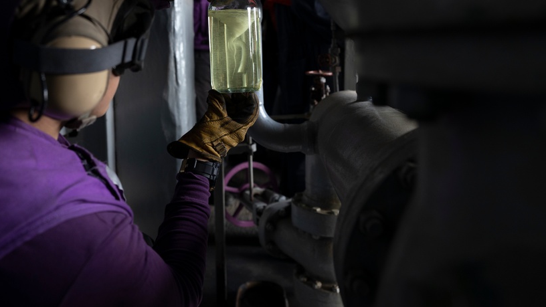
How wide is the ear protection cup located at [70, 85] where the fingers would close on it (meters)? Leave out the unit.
0.089
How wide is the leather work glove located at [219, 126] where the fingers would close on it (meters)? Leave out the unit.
0.097
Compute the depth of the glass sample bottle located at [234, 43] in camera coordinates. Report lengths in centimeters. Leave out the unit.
127.2
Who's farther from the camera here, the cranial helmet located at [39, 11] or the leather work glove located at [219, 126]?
leather work glove
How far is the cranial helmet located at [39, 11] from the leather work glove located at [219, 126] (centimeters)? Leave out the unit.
38.8
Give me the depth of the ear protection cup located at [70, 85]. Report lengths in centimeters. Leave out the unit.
71.5
